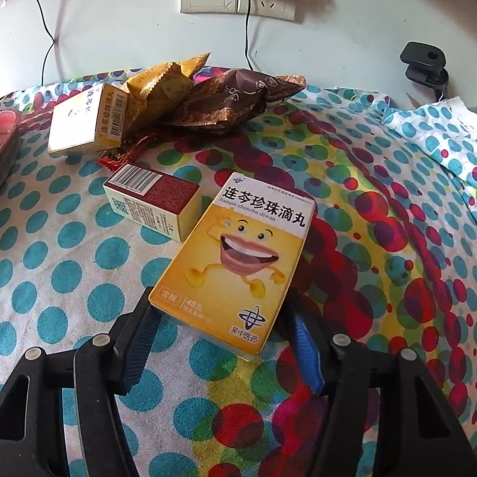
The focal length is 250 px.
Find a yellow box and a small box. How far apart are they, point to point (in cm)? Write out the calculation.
Yellow box: at (86, 123), depth: about 16.1 cm
Small box: at (226, 283), depth: about 10.2 cm
Difference in the image plane: about 15.3 cm
Depth difference = 16.1 - 10.2 = 5.9 cm
Total distance = sqrt(difference in the image plane^2 + depth difference^2) = sqrt(15.3^2 + 5.9^2) = 16.4 cm
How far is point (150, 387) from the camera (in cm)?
10.4
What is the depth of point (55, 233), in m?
0.159
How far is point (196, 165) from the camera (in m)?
0.203
